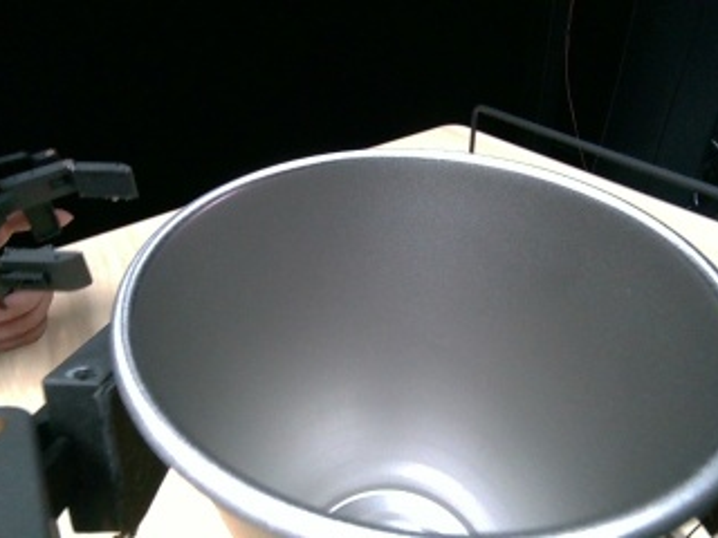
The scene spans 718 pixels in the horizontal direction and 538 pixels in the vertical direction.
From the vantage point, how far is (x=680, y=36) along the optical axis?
126.1cm

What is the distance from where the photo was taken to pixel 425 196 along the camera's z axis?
110 mm

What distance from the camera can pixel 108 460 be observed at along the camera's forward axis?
66mm

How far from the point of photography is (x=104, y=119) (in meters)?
0.832

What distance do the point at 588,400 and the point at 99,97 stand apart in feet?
3.026

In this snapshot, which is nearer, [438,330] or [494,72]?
[438,330]

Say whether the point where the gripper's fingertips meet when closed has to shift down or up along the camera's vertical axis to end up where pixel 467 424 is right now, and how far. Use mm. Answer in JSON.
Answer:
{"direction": "down", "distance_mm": 30}

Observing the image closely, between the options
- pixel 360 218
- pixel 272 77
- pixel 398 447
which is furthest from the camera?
pixel 272 77

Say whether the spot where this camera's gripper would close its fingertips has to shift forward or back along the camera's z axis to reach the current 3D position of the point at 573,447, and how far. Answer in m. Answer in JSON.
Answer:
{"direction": "back", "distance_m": 0.018}

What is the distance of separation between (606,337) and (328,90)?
105.2 centimetres

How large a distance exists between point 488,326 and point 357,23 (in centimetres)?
106.0

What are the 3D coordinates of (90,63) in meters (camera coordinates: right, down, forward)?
(-0.438, -0.335, 0.785)

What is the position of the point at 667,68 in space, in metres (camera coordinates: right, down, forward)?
(0.829, -0.540, 1.311)

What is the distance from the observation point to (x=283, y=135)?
3.408ft

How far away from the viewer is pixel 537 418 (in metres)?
0.102

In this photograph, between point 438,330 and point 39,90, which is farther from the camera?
point 39,90

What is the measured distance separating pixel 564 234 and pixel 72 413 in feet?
0.293

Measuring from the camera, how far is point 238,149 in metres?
0.994

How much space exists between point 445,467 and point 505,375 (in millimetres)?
33

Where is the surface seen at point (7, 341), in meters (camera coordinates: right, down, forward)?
(-0.251, 0.052, 0.342)

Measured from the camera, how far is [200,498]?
24.9 centimetres

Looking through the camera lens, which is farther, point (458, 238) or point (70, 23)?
point (70, 23)

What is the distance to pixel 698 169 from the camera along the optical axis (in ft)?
4.550

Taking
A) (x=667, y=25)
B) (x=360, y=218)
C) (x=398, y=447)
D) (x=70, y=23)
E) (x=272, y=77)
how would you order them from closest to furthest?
(x=360, y=218) < (x=398, y=447) < (x=70, y=23) < (x=272, y=77) < (x=667, y=25)

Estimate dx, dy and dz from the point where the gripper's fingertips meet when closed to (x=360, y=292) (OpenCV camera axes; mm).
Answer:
(-7, -3, 3)

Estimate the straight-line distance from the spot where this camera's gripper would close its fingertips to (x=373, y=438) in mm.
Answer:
40

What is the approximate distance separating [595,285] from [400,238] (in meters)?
0.042
